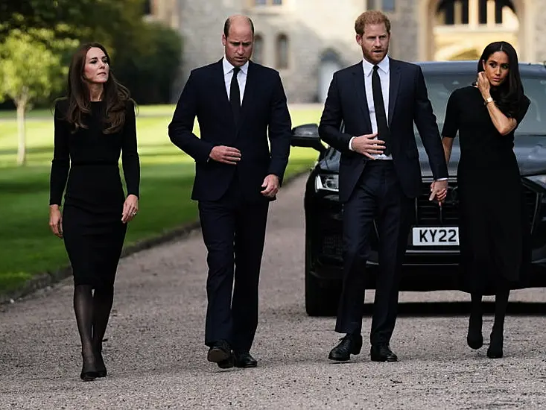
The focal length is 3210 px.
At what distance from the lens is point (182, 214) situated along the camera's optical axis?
153 feet

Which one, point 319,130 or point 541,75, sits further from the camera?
point 541,75

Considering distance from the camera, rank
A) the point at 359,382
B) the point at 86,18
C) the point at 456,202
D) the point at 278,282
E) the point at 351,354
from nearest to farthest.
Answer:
the point at 359,382
the point at 351,354
the point at 456,202
the point at 278,282
the point at 86,18

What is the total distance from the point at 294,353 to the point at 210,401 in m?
4.19

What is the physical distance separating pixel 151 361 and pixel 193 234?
78.4ft

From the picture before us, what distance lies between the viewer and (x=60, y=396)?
1484 centimetres

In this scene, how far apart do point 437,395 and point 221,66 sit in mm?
3468

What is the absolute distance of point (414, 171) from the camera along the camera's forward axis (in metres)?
16.9

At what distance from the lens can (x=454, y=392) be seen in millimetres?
13994

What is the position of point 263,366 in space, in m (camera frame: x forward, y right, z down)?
(16.84, -0.05, 0.85)

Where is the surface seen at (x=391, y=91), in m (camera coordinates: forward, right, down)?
(16.89, 0.62, -0.60)

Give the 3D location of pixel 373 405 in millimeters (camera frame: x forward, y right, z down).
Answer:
(13442, 421, 838)

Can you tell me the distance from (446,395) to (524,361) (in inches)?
101

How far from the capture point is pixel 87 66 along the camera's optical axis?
54.0 ft

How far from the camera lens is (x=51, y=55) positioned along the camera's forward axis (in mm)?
78237

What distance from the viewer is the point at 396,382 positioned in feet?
48.5

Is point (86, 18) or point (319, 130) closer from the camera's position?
point (319, 130)

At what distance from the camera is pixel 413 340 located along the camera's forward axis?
19.0 meters

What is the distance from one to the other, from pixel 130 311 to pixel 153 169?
50.5m

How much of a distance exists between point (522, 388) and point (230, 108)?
315cm

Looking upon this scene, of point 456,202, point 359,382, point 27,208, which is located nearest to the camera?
point 359,382

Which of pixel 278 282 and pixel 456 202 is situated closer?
pixel 456 202

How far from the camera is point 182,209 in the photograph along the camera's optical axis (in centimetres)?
4901
